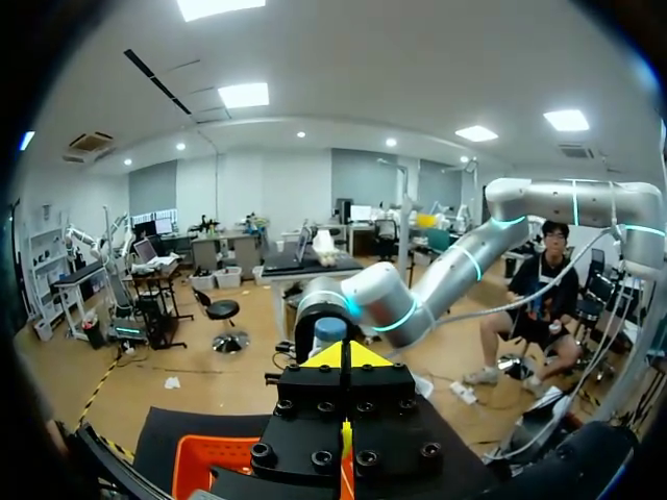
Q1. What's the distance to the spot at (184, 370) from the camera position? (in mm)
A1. 1287 mm

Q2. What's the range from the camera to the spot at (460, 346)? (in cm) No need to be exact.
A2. 175 cm

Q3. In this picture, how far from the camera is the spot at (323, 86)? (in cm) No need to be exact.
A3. 203 cm

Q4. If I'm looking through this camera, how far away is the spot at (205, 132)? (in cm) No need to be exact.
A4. 263 cm

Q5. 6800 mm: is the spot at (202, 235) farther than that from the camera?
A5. no

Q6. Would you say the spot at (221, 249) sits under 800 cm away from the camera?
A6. yes

